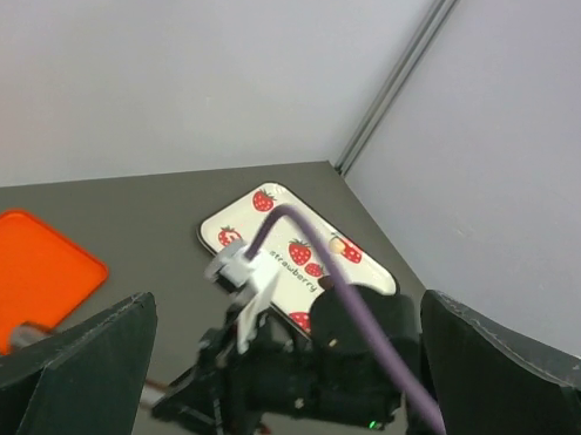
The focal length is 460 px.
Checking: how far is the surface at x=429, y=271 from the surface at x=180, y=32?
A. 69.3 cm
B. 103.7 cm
A.
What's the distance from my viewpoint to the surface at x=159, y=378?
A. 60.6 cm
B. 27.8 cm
A.
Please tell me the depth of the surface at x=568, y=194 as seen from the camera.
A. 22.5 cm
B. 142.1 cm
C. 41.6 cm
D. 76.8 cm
D.
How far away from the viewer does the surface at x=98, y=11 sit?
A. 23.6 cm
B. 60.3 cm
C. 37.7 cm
B.
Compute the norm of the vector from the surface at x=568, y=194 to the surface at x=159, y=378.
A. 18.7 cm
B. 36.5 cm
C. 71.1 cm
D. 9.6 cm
C.
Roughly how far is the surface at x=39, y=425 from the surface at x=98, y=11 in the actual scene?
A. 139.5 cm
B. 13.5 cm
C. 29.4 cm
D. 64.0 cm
D.
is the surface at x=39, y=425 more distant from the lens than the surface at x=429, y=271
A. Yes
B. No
B.
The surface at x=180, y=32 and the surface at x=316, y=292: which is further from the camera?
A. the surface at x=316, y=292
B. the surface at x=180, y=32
A.
